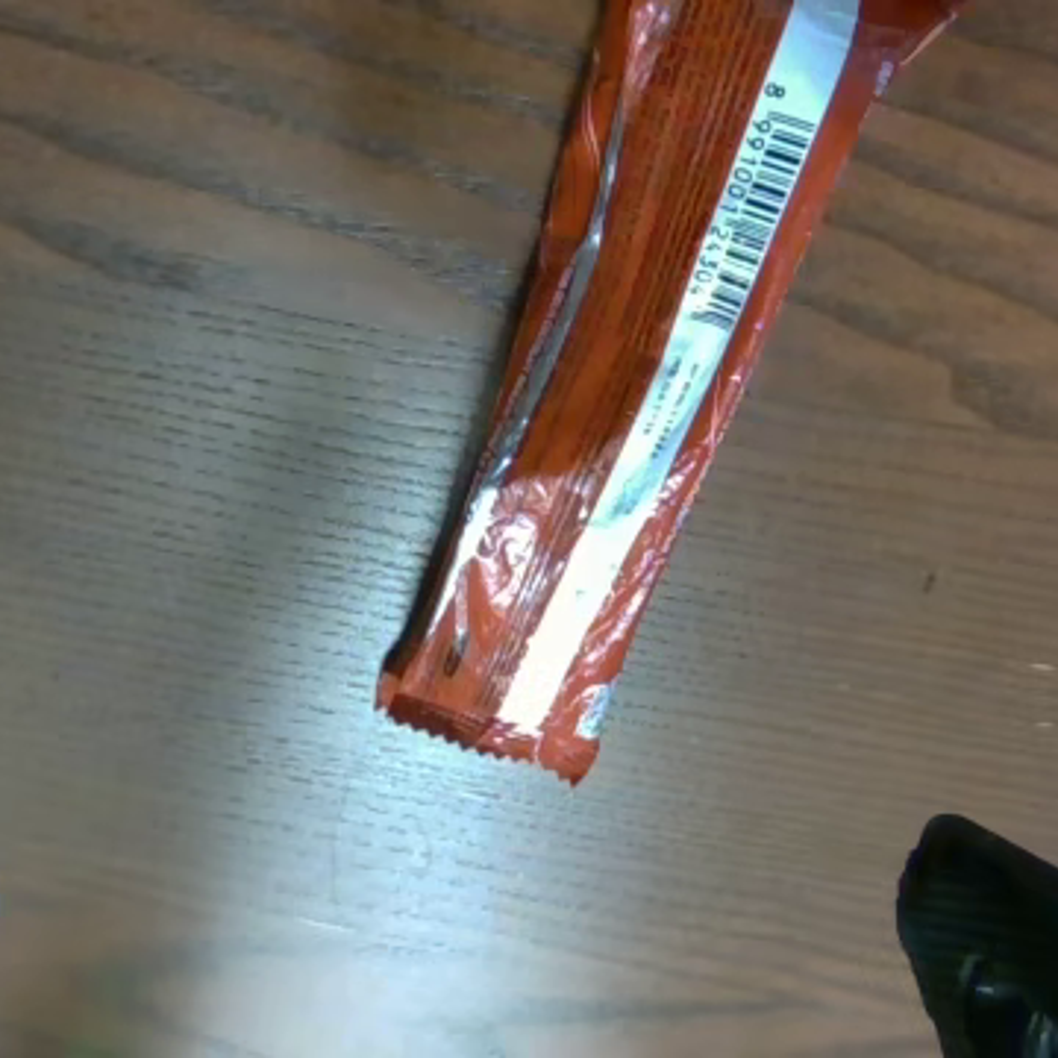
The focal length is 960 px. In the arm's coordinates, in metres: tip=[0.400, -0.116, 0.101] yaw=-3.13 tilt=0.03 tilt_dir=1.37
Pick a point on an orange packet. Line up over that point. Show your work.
Orange packet: pixel (733, 86)
Where the gripper would land: (442, 438)
Error right in the image ≈ 0.040 m
Error up in the image ≈ 0.068 m
Image right, in the arm's axes = (cos(yaw), sin(yaw)) = (cos(-3.13), sin(-3.13)) = (-1.000, -0.012)
Image up, in the arm's axes = (-sin(yaw), cos(yaw)) = (0.012, -1.000)
Move = error right · image right + error up · image up = 0.040 · (-1.000, -0.012) + 0.068 · (0.012, -1.000) = (-0.039, -0.068) m
New position = tip + move = (0.400, -0.116) + (-0.039, -0.068) = (0.361, -0.184) m
Distance to move = √((-0.039)² + (-0.068)²) = 0.078 m
Already lined up (within 0.02 m)? 0.078 ≥ 0.02, so no
